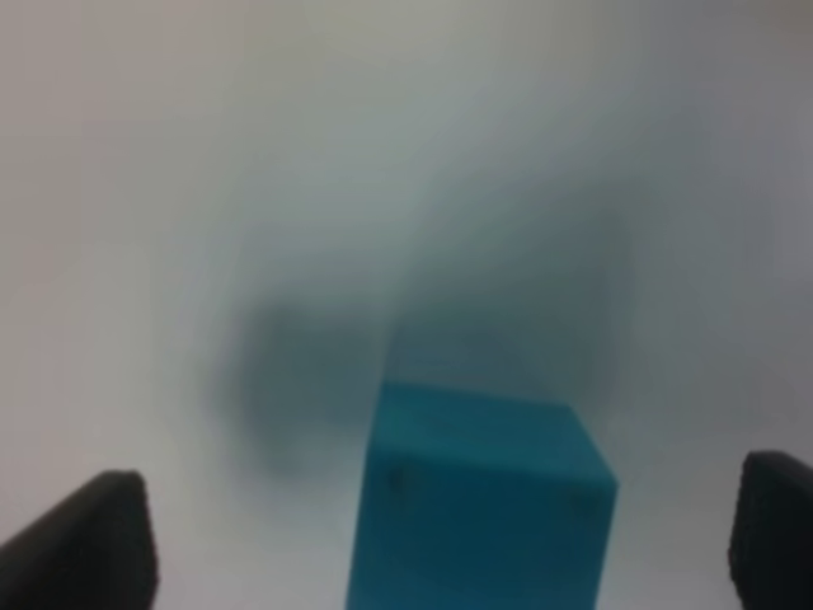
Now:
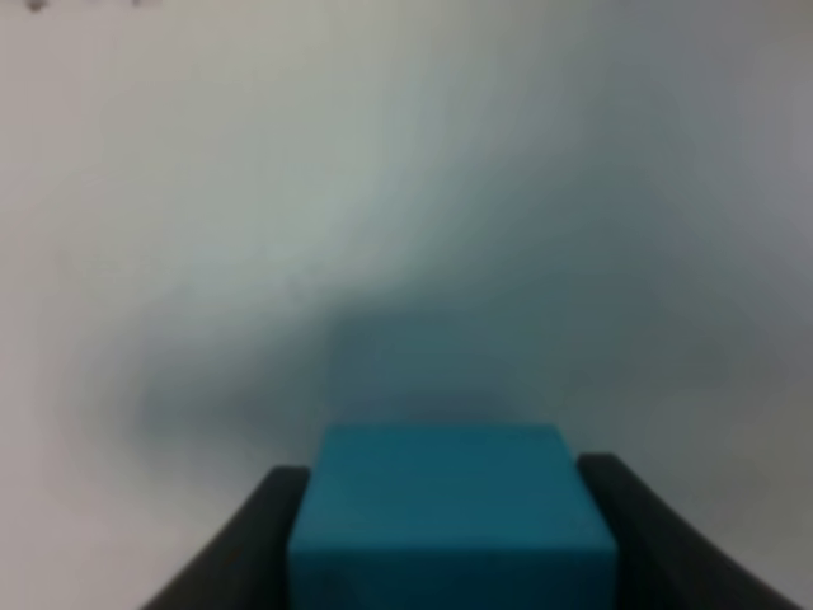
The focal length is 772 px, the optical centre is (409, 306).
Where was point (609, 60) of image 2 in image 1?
out of view
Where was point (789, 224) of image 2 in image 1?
out of view
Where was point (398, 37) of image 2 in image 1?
out of view
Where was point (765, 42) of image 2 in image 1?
out of view
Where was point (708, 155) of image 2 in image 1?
out of view
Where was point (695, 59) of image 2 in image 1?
out of view
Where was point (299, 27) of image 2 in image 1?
out of view
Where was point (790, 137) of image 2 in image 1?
out of view
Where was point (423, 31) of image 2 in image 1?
out of view
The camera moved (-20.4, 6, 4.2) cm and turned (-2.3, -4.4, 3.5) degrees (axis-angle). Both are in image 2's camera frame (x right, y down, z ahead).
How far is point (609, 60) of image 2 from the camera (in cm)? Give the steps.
In image 1: out of view, so can't triangulate
Depth by eye ~ 12.8 cm
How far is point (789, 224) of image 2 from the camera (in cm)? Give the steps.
In image 1: out of view, so can't triangulate
Depth by eye ~ 13.1 cm
